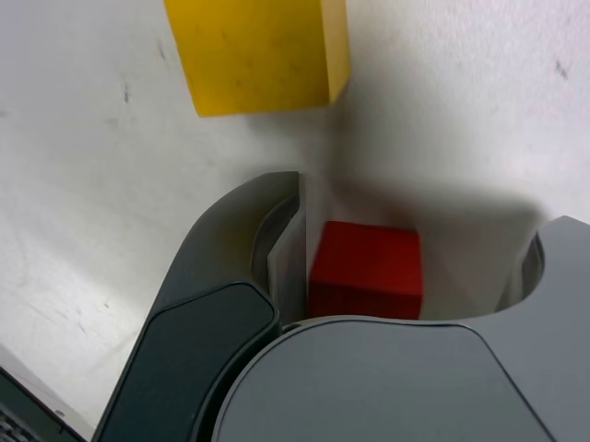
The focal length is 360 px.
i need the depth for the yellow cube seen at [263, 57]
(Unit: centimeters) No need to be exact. 9 centimeters.
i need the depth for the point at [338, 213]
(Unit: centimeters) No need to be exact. 15 centimeters.
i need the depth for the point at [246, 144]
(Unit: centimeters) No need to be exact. 14 centimeters.
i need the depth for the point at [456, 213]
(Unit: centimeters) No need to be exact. 13 centimeters.
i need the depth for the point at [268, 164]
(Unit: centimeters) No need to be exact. 14 centimeters.
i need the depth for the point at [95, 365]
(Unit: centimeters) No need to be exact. 26 centimeters.
